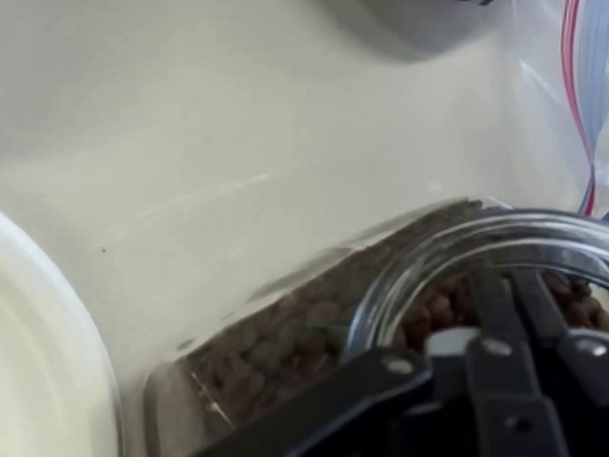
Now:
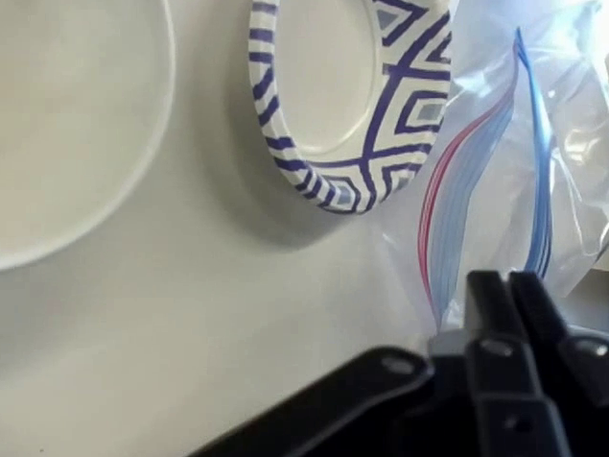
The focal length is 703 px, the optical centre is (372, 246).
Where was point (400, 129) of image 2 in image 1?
out of view
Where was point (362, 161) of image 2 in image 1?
out of view
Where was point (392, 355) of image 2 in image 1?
on the gripper
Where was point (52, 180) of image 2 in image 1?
out of view
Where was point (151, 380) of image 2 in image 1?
[233, 192]
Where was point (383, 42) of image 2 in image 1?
out of view
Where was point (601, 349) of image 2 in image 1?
on the gripper
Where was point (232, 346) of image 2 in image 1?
[333, 168]
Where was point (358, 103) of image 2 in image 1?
out of view
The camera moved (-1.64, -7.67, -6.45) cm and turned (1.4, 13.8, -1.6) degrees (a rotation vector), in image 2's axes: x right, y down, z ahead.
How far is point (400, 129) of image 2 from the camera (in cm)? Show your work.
Match in image 1: out of view, so can't triangulate
Estimated depth ≈ 39.8 cm
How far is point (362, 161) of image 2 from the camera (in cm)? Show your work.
Match in image 1: out of view, so can't triangulate
Estimated depth ≈ 38.5 cm
